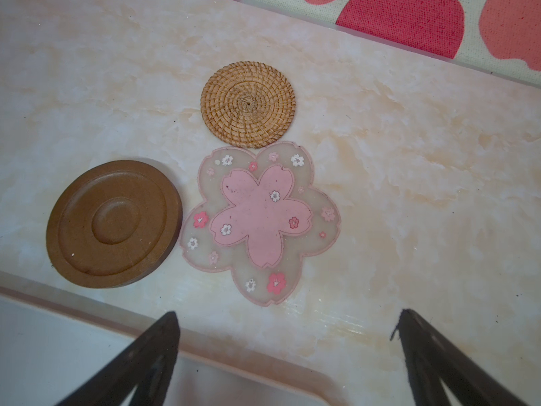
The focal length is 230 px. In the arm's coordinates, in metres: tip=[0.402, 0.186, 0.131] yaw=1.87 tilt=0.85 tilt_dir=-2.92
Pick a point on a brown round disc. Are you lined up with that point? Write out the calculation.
Brown round disc: pixel (115, 219)
Spot straight below the gripper: (276, 309)
Offset right in the image ≈ -0.152 m
Offset up in the image ≈ 0.072 m
Image right, in the arm's axes = (cos(yaw), sin(yaw)) = (cos(1.87), sin(1.87)) = (-0.295, 0.956)
Image up, in the arm's axes = (-sin(yaw), cos(yaw)) = (-0.956, -0.295)
Move = offset right × image right + offset up × image up = -0.152 × (-0.295, 0.956) + 0.072 × (-0.956, -0.295) = (-0.024, -0.167) m
New position = tip + move = (0.402, 0.186) + (-0.024, -0.167) = (0.378, 0.019) m
Length of the move = √((-0.024)² + (-0.167)²) = 0.169 m
Lined up (within 0.02 m)? 0.169 ≥ 0.02, so no
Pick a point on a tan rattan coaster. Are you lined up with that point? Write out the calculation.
Tan rattan coaster: pixel (248, 95)
Spot straight below the gripper: (276, 309)
Offset right in the image ≈ -0.039 m
Offset up in the image ≈ 0.214 m
Image right, in the arm's axes = (cos(yaw), sin(yaw)) = (cos(1.87), sin(1.87)) = (-0.295, 0.956)
Image up, in the arm's axes = (-sin(yaw), cos(yaw)) = (-0.956, -0.295)
Move = offset right × image right + offset up × image up = -0.039 × (-0.295, 0.956) + 0.214 × (-0.956, -0.295) = (-0.193, -0.100) m
New position = tip + move = (0.402, 0.186) + (-0.193, -0.100) = (0.209, 0.086) m
Length of the move = √((-0.193)² + (-0.100)²) = 0.217 m
Lined up (within 0.02 m)? 0.217 ≥ 0.02, so no
